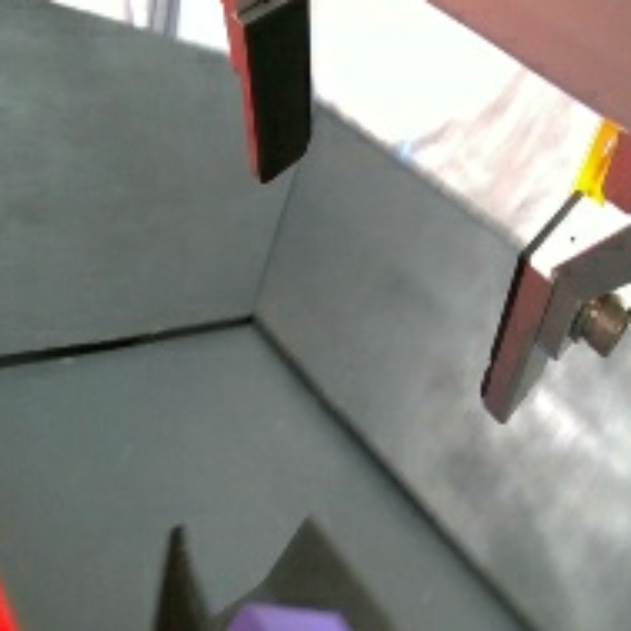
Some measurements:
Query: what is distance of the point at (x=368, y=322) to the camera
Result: 48.3 cm
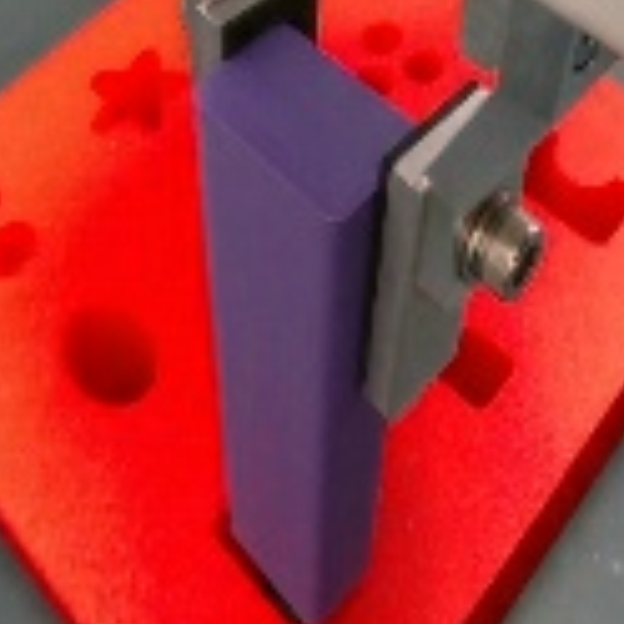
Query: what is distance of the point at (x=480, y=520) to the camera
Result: 21.0 cm
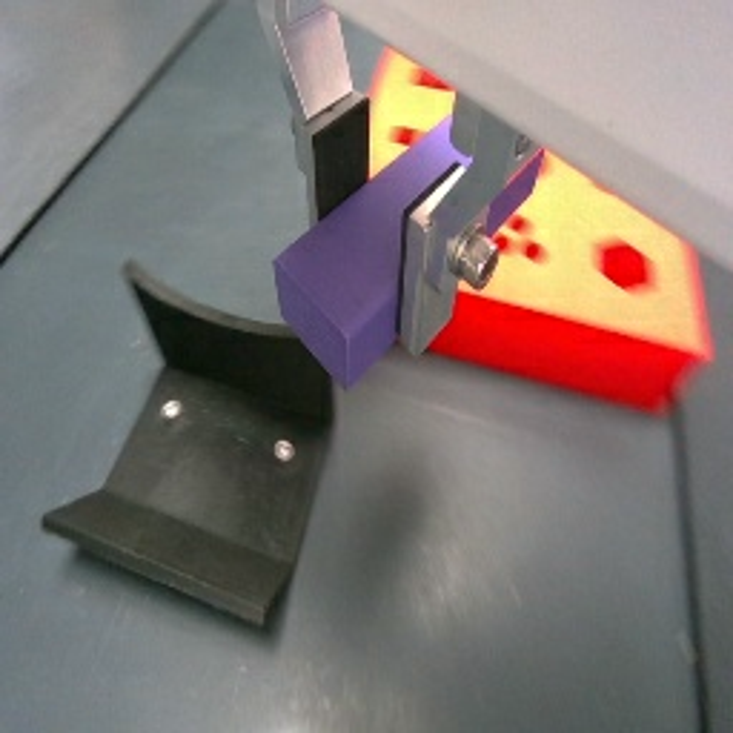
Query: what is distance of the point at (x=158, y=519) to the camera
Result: 24.4 cm
